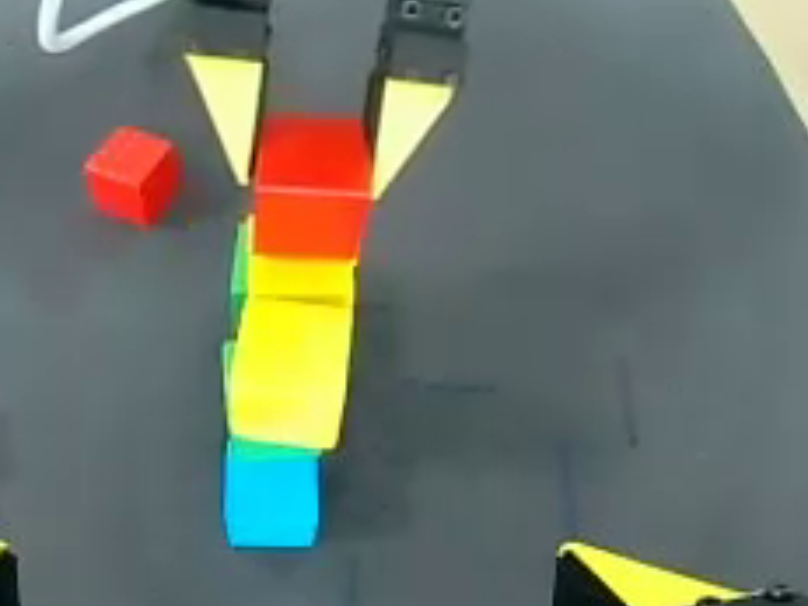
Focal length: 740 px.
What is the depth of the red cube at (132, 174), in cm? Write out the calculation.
True span: about 4.1 cm
Edges: (112, 216), (153, 135)
Span in pixels = sqrt((153 - 112)^2 + (216 - 135)^2) = 91 px
Distance from the camera = focal length * true span / span in pixels = 740 * 4.1 / 91 = 33.3 cm
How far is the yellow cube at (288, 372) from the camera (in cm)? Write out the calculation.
True span: about 3.8 cm
Edges: (279, 441), (299, 303)
Span in pixels = sqrt((299 - 279)^2 + (441 - 303)^2) = 139 px
Distance from the camera = focal length * true span / span in pixels = 740 * 3.8 / 139 = 20.2 cm
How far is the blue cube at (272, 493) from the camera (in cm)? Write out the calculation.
True span: about 3.1 cm
Edges: (225, 493), (320, 493)
Span in pixels = 320 - 225 = 95 px
Distance from the camera = focal length * true span / span in pixels = 740 * 3.1 / 95 = 24.1 cm
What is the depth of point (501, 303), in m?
0.32
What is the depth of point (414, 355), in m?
0.30
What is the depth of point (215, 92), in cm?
18.8
